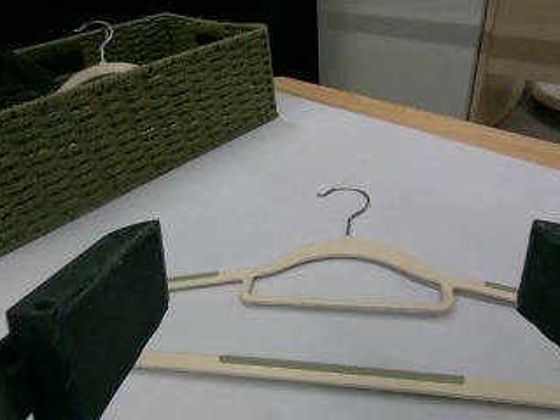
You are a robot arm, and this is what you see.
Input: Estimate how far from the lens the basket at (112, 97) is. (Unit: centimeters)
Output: That's 38.5 cm.
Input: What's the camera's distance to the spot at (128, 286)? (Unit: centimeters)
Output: Roughly 7.6 cm.
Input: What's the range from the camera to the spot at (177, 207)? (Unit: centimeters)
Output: Close to 39.6 cm.
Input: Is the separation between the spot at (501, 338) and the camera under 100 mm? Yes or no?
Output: no
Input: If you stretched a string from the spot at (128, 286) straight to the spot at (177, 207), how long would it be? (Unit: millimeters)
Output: Close to 329 mm.
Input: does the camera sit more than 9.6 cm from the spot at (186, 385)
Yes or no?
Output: yes
